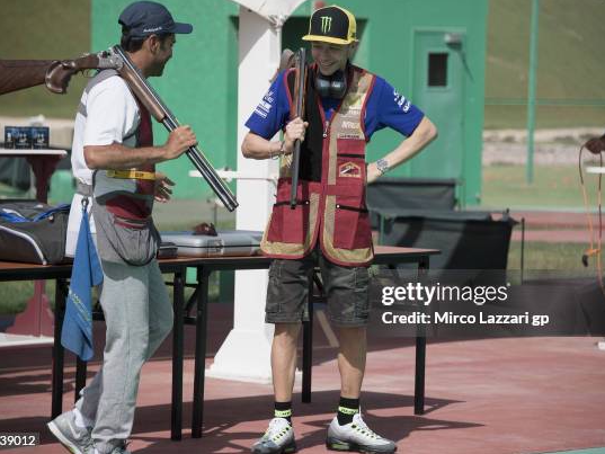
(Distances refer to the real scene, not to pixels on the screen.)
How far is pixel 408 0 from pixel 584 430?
2489 cm

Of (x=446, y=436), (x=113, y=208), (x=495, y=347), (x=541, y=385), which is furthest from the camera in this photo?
(x=495, y=347)

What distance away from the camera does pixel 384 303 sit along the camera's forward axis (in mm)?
20343

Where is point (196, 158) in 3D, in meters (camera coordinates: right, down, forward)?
(-0.47, -0.31, 12.13)

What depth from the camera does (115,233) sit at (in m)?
11.8

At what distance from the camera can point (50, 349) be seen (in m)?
20.4

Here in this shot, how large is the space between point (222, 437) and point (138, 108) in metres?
3.18

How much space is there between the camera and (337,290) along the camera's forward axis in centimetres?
1339

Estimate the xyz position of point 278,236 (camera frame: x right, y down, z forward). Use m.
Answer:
(-0.12, 0.04, 13.29)

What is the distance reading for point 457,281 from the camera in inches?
947

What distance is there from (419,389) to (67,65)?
14.5 ft

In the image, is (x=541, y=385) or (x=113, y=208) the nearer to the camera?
(x=113, y=208)

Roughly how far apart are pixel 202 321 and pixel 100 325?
8.39 metres

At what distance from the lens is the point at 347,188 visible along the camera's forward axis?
13300 millimetres

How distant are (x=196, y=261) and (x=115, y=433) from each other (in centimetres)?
230

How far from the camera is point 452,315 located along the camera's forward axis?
73.5 ft

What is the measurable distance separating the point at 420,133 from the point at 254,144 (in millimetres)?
943

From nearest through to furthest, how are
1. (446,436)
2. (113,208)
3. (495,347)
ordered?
(113,208)
(446,436)
(495,347)

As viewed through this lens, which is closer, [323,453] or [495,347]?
[323,453]

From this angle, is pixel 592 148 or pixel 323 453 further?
pixel 592 148

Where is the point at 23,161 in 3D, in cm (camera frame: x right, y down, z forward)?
(-619, -145, 6015)

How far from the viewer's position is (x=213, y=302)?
26543 millimetres

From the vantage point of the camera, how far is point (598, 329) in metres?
22.2
